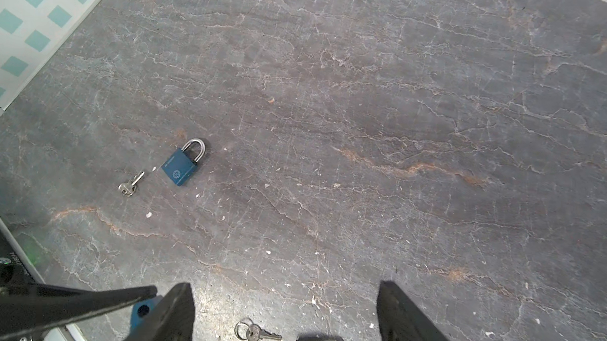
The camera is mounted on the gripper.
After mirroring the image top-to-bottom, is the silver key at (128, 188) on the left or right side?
left
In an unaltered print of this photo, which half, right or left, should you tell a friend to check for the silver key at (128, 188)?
left
